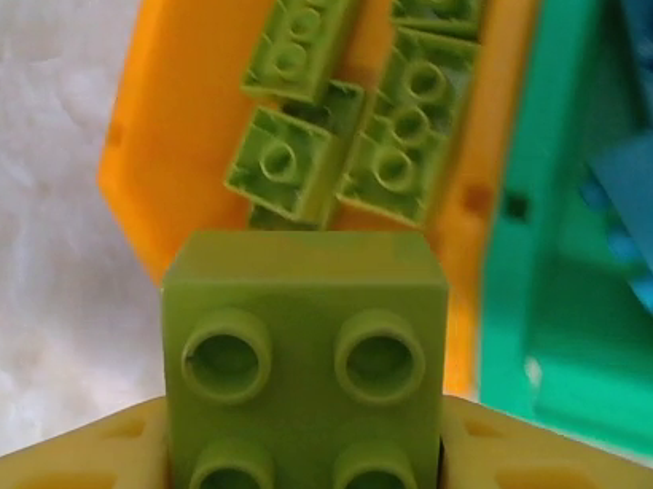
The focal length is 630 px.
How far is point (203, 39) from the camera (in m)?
0.216
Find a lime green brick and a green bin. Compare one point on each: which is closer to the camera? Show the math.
Lime green brick: at (303, 330), depth ~ 7.1 cm
Green bin: at (543, 203), depth ~ 14.3 cm
Compare the depths: 7.1 < 14.3
Closer: lime green brick
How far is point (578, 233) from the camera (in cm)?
20.5
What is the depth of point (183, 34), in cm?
20.8
